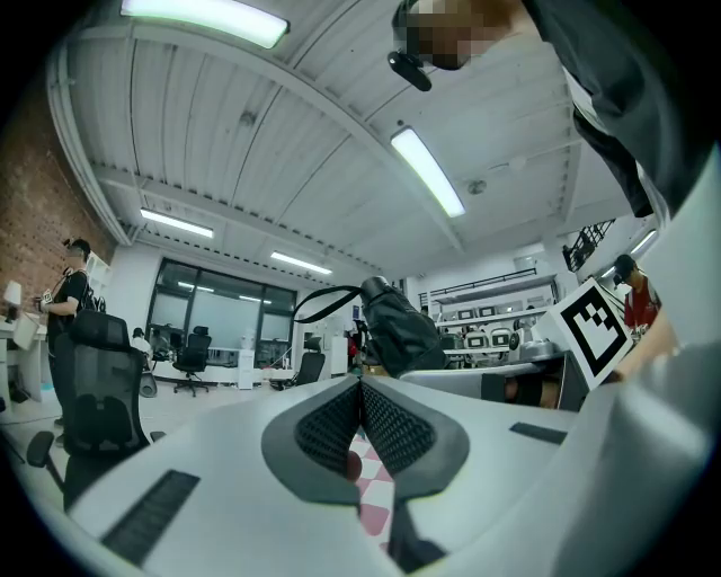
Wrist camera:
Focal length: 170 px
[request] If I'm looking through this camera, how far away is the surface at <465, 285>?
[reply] 691.5 cm or so.
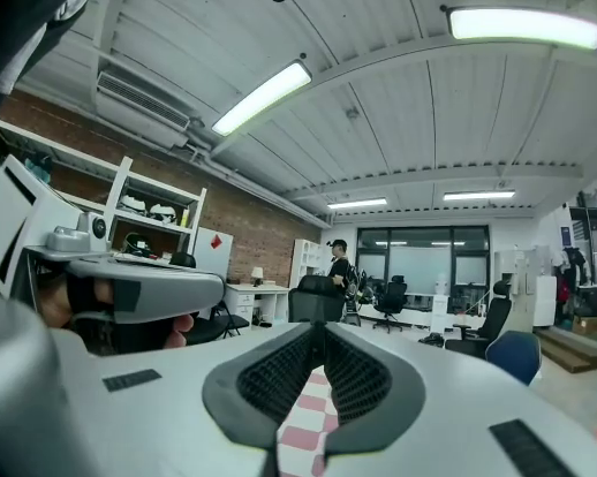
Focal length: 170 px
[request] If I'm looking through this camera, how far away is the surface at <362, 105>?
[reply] 152.1 cm or so.
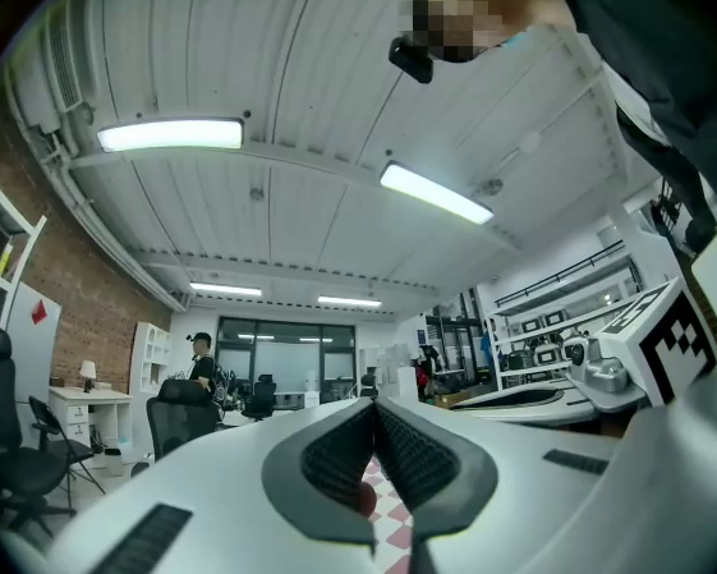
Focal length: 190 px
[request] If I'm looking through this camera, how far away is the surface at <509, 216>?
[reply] 205.3 cm or so.
